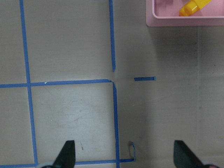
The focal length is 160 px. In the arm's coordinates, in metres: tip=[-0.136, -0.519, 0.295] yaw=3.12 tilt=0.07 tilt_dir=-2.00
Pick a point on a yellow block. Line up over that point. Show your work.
Yellow block: at (194, 7)
Going straight down, the gripper lands at: (115, 99)
Offset right in the image ~ 0.196 m
Offset up in the image ~ 0.228 m
Image right, in the arm's axes = (cos(yaw), sin(yaw)) = (cos(3.12), sin(3.12)) = (-1.000, 0.022)
Image up, in the arm's axes = (-sin(yaw), cos(yaw)) = (-0.022, -1.000)
Move = offset right * image right + offset up * image up = 0.196 * (-1.000, 0.022) + 0.228 * (-0.022, -1.000) = (-0.201, -0.224) m
New position = tip + move = (-0.136, -0.519) + (-0.201, -0.224) = (-0.337, -0.743) m
Length of the move = sqrt((-0.201)**2 + (-0.224)**2) = 0.301 m
Already lined up (within 0.02 m)? 0.301 >= 0.02, so no
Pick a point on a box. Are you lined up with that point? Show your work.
Box: at (175, 21)
Going straight down, the gripper lands at: (115, 99)
Offset right in the image ~ 0.150 m
Offset up in the image ~ 0.196 m
Image right, in the arm's axes = (cos(yaw), sin(yaw)) = (cos(3.12), sin(3.12)) = (-1.000, 0.022)
Image up, in the arm's axes = (-sin(yaw), cos(yaw)) = (-0.022, -1.000)
Move = offset right * image right + offset up * image up = 0.150 * (-1.000, 0.022) + 0.196 * (-0.022, -1.000) = (-0.154, -0.193) m
New position = tip + move = (-0.136, -0.519) + (-0.154, -0.193) = (-0.290, -0.712) m
Length of the move = sqrt((-0.154)**2 + (-0.193)**2) = 0.247 m
Lined up (within 0.02 m)? 0.247 >= 0.02, so no
